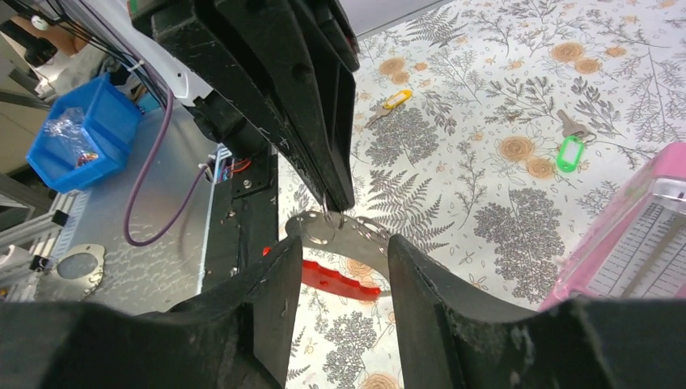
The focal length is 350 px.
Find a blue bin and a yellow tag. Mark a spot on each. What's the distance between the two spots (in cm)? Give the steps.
Blue bin: at (112, 113), depth ≈ 77.4 cm
Yellow tag: at (404, 95), depth ≈ 55.8 cm
Difference across the image ≈ 61.4 cm
Depth difference = 77.4 - 55.8 = 21.6 cm
Total distance = √(difference across the image² + depth difference²) = √(61.4² + 21.6²) = 65.1 cm
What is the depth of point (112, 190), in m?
0.731
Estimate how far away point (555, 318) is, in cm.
3.6
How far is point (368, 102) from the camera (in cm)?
58.4
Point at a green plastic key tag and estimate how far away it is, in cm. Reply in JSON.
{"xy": [573, 145], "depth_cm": 40.2}
